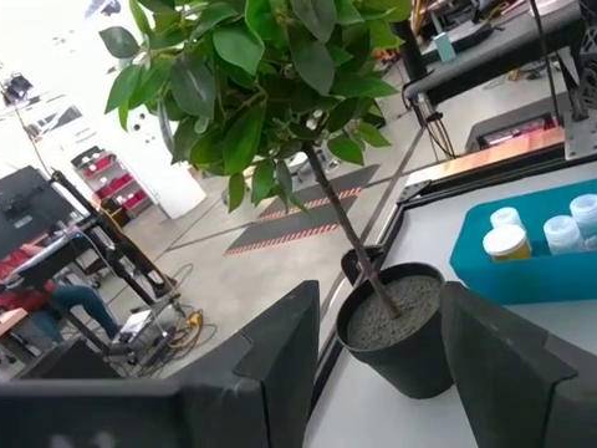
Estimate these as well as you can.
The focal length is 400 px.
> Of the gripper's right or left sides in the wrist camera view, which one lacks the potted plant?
Right
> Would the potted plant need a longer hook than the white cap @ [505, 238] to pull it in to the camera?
No
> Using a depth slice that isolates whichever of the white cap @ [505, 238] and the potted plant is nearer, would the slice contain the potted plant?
Yes
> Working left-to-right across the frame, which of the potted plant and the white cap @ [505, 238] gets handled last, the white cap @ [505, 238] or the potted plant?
The white cap
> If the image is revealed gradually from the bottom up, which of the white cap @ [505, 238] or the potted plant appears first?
The white cap
